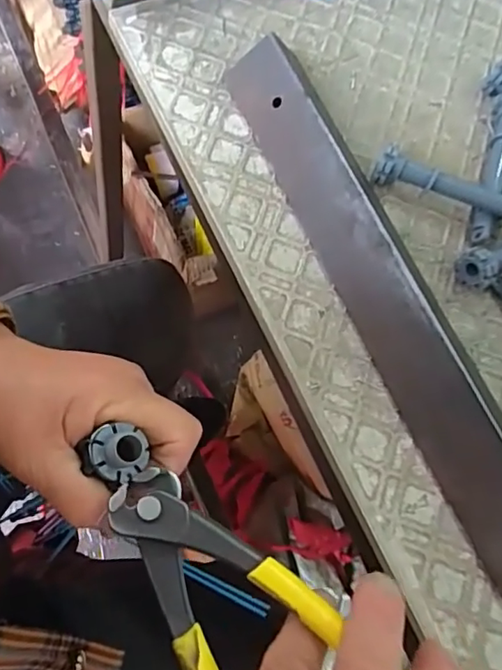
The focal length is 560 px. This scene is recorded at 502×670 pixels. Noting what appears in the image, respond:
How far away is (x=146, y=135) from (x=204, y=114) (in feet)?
2.448

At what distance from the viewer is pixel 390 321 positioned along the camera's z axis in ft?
0.976

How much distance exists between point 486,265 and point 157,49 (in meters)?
0.225

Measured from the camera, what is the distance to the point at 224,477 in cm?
99.9

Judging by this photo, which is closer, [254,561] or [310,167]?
[254,561]

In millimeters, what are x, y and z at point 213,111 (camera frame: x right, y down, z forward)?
(-24, -130, 334)

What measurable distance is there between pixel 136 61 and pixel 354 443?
252 mm

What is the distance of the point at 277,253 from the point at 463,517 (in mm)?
161

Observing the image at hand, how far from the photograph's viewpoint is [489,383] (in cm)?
31.3

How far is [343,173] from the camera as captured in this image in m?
0.306

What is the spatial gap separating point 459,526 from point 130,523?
0.162 metres

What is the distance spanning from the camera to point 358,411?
291 mm

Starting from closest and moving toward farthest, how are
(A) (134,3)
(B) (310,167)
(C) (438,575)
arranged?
(C) (438,575) < (B) (310,167) < (A) (134,3)

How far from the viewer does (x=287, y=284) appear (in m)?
0.307

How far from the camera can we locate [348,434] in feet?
0.939

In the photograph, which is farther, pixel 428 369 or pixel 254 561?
pixel 428 369

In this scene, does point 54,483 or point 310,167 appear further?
point 310,167

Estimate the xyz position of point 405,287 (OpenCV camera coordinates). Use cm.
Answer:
(7.4, -2.2, 29.4)

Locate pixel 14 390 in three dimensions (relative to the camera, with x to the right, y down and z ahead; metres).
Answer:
(-0.105, 0.025, 0.233)

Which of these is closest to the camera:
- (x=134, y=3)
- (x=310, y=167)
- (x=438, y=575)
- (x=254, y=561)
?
(x=254, y=561)

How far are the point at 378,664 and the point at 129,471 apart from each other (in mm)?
112

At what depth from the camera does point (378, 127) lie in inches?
13.97

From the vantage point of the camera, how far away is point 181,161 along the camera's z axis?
0.321 m
